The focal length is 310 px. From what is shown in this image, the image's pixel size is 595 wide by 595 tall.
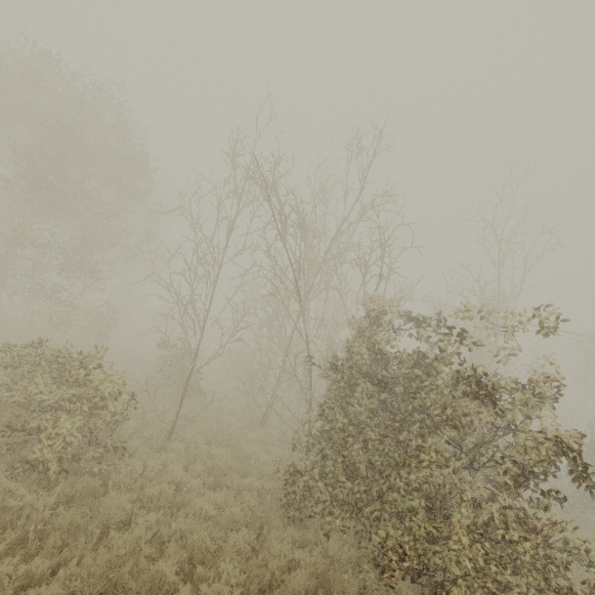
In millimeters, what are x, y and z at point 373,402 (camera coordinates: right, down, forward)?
(1792, 2464, 7276)

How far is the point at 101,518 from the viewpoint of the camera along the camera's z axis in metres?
6.01

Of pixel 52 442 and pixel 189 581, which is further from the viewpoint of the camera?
pixel 52 442

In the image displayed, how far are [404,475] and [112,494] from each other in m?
6.24

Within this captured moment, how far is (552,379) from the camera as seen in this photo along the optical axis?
185 inches

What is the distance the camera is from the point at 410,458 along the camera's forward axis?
5.21 metres

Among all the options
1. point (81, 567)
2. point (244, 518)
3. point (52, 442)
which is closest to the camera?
point (81, 567)

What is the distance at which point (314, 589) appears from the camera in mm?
6070

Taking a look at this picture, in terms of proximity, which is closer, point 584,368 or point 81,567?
point 81,567

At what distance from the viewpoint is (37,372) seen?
22.6ft

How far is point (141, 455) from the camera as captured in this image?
8.71m

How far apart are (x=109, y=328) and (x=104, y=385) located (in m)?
13.8

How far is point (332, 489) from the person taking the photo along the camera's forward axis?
6509 millimetres

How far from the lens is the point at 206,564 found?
6.02 m

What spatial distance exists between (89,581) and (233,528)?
2.88 m

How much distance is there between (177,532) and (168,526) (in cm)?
34

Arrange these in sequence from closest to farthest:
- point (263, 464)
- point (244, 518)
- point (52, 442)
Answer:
point (52, 442), point (244, 518), point (263, 464)

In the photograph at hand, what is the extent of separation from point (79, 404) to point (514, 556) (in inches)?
377

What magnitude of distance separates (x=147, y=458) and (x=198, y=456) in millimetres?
1414

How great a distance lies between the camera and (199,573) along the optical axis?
564 cm

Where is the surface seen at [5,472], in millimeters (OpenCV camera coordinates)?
(-5723, 3438, 6114)

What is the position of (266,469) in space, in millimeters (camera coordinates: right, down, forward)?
(-996, 5524, 9922)
